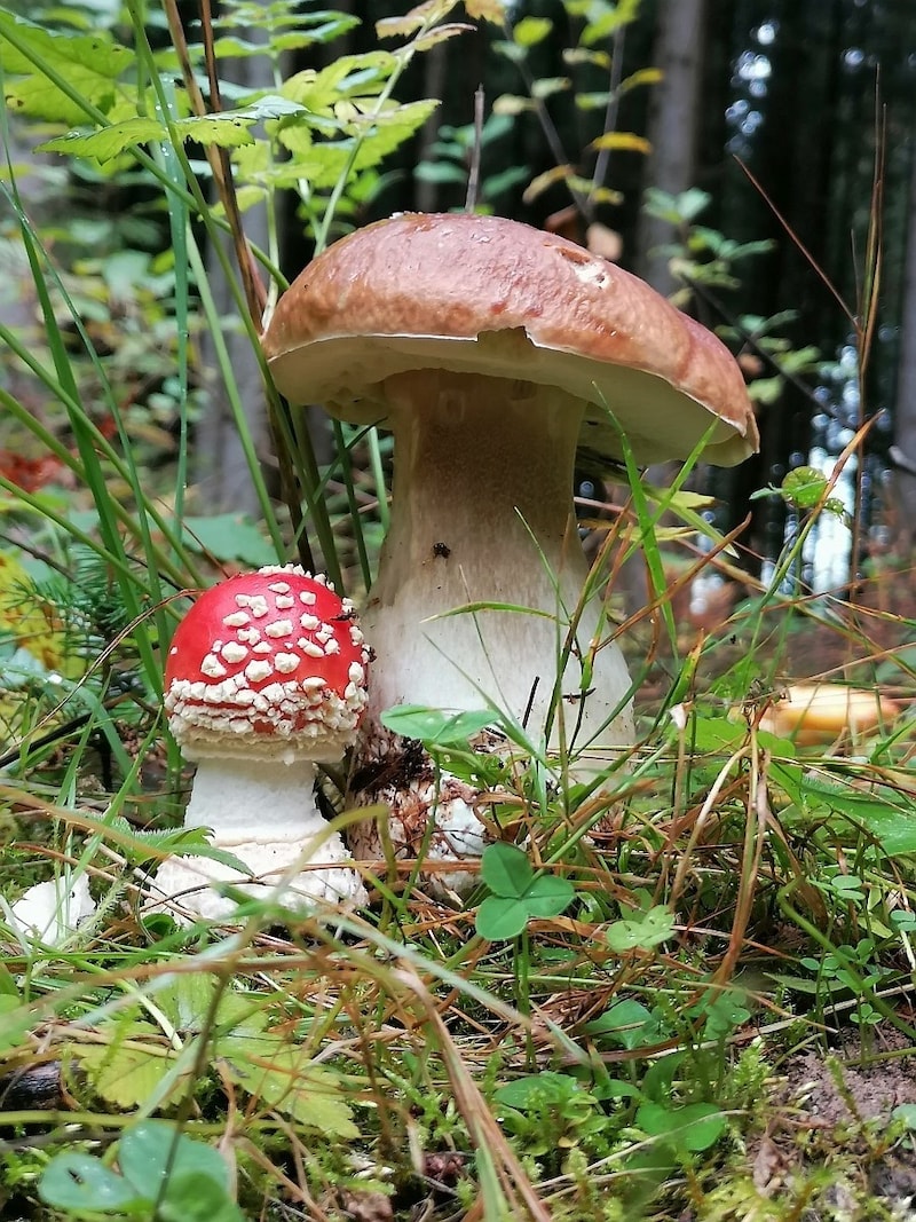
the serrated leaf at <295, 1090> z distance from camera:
205 mm.
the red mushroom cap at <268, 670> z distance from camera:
278 mm.
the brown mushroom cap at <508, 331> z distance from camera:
286 mm.
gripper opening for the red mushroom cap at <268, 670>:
47 mm.
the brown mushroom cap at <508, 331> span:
115 mm.
